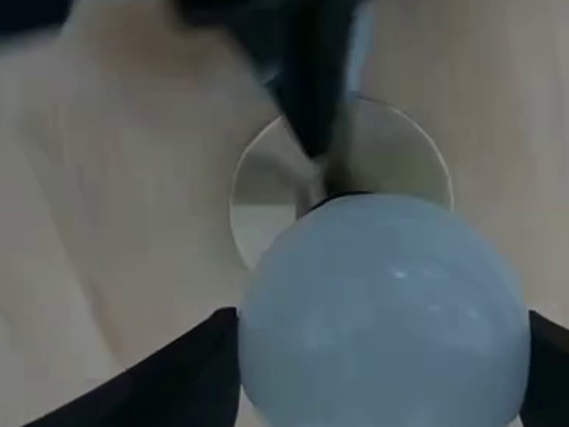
> Is the gripper's aim off the round metal base disc by no more than 0.87 centimeters? (yes/no)
No.
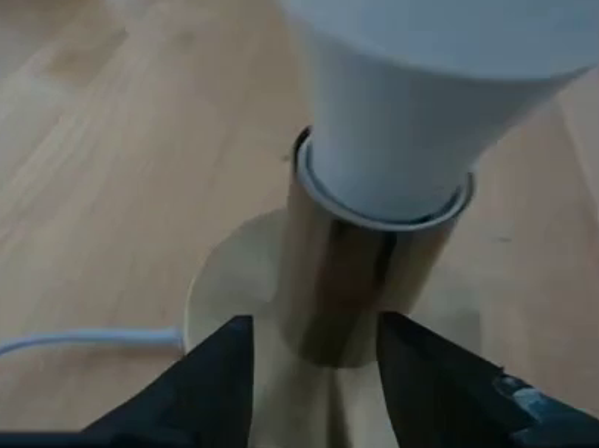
> Is the gripper's aim off the round metal base disc by no more than 2 centimeters? (yes/no)
No.
